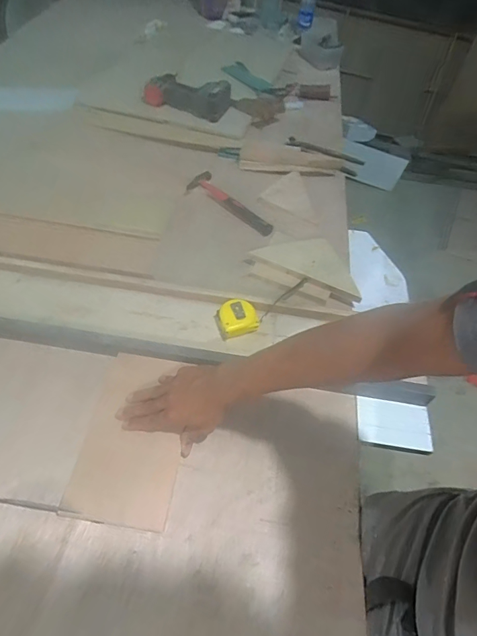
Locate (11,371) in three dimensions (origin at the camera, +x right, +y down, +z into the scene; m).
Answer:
(-0.370, 0.087, 0.640)

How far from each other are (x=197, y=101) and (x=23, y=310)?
909 millimetres

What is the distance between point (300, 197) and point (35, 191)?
716 millimetres

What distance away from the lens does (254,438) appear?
62.0cm

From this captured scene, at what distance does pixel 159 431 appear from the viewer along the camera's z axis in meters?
0.60

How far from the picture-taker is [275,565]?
0.52 metres

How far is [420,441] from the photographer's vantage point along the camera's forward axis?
0.64 metres

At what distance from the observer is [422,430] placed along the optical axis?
0.64 meters

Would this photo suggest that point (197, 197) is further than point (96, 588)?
Yes

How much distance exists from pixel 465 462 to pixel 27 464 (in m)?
0.75

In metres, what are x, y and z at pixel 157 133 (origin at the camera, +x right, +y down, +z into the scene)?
(-0.252, -0.574, 1.220)

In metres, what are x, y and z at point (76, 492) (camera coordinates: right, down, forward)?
(-0.222, 0.238, 0.536)

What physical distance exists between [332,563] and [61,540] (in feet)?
1.18

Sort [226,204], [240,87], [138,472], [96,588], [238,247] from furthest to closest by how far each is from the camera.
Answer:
[240,87], [226,204], [238,247], [138,472], [96,588]

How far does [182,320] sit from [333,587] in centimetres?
47.3

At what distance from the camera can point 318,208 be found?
39.48 inches

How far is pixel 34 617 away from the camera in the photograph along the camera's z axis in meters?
0.46

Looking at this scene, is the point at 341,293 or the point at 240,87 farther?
the point at 240,87

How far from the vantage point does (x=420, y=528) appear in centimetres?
43.6

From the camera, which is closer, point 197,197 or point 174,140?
point 197,197

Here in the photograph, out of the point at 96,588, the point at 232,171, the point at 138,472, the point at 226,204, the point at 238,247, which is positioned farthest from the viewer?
the point at 232,171

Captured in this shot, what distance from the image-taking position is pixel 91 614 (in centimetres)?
46.7

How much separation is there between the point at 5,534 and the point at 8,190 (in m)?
0.90
